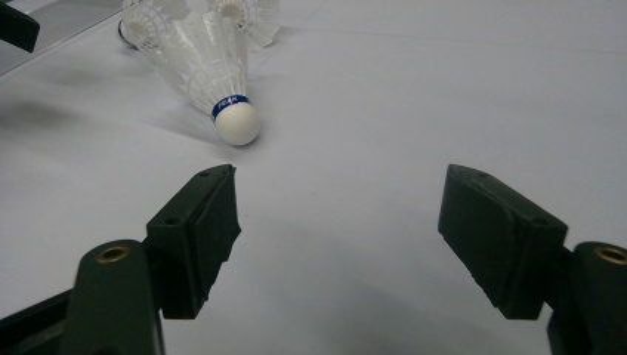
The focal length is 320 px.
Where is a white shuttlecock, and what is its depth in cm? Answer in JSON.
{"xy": [201, 62], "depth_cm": 18.8}
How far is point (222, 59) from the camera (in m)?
0.19
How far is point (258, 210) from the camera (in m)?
0.16
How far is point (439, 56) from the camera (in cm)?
23.5
